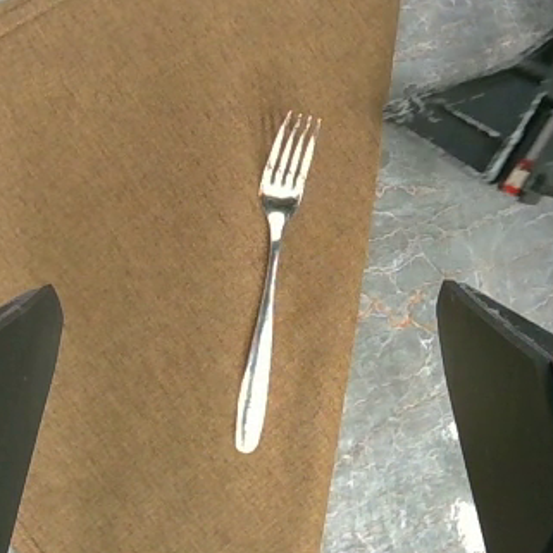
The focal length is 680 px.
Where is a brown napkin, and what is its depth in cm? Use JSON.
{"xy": [74, 140], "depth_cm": 36.9}
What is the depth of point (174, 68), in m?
0.391
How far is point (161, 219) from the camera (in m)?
0.379
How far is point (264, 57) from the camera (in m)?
0.409
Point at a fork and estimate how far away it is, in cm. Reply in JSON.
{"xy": [292, 152], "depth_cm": 40.7}
